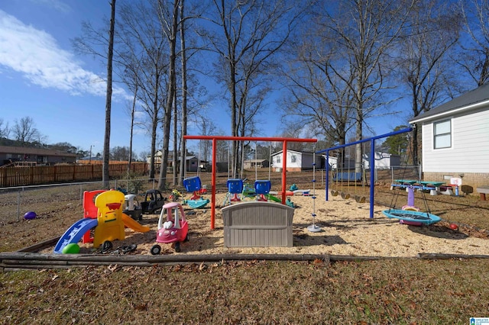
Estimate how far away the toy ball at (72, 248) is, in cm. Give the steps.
Edges: (62, 249), (80, 249)
Actual span: about 34.1 cm
Span in the image = 80 - 62 = 18 px
Focal length: about 200 px
Depth = focal length * actual span / span in the image = 200 * 34.1 / 18 = 378.9 cm
